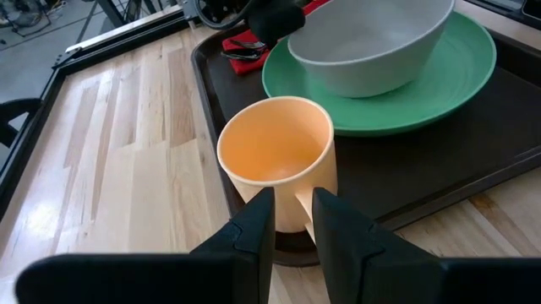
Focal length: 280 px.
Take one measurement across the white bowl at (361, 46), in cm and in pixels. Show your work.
True size ≈ 14.7 cm
Edge pixels: (289, 48), (432, 48)
Apparent size = 432 - 289 = 143 px
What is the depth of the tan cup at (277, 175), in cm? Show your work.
True size ≈ 11.0 cm
Edge pixels: (272, 98), (281, 231)
Apparent size = sqrt((281 - 272)^2 + (231 - 98)^2) = 133 px
Distance = focal length * true size / apparent size = 280 * 11.0 / 133 = 23.2 cm
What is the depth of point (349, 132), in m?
0.267
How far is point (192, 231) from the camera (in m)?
0.277
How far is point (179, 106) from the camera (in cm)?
42.5
